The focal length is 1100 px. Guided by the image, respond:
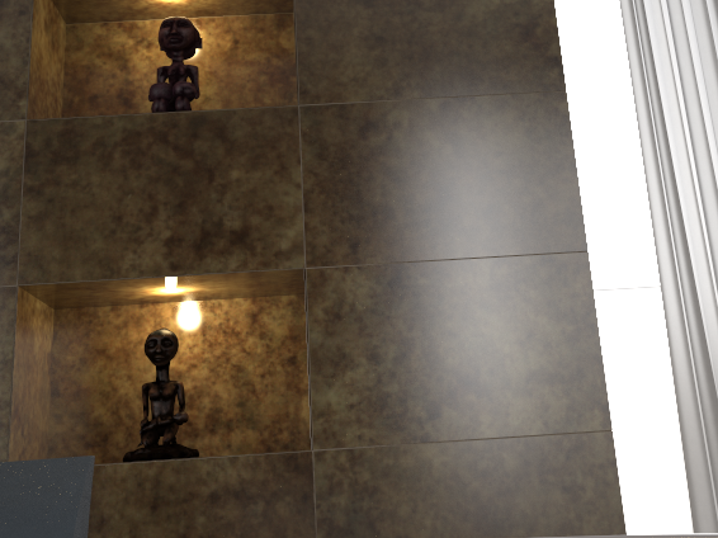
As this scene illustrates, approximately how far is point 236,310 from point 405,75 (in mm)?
666

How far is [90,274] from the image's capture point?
2.29 meters

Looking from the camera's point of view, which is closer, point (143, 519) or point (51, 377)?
point (143, 519)

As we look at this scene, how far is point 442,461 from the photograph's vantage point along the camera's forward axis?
7.28ft

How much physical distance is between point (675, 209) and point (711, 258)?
0.41 feet

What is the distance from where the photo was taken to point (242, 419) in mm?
2519

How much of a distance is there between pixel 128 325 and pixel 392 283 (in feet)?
2.16

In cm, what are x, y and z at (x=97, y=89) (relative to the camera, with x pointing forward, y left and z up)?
(267, 64, 44)

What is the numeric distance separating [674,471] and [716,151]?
261cm

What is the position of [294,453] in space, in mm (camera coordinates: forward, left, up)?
(2221, 123, -350)

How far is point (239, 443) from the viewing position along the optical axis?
98.7 inches

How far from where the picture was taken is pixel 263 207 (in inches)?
91.2

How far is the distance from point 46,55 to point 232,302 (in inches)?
28.3

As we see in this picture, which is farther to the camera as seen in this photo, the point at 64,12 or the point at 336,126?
the point at 64,12

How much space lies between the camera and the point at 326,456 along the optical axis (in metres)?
2.22

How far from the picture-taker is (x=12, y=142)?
7.70 ft

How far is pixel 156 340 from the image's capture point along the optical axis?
2.32 m

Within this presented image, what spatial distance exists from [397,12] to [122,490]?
3.75 feet

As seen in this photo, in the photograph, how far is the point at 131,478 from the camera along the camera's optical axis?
87.1 inches

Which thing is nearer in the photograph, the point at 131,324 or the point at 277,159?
the point at 277,159

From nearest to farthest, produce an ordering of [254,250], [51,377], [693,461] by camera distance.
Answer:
[693,461] < [254,250] < [51,377]

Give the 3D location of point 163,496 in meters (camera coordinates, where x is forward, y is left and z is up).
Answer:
(2.21, 0.37, -0.43)

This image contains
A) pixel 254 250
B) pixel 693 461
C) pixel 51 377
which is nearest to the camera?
pixel 693 461
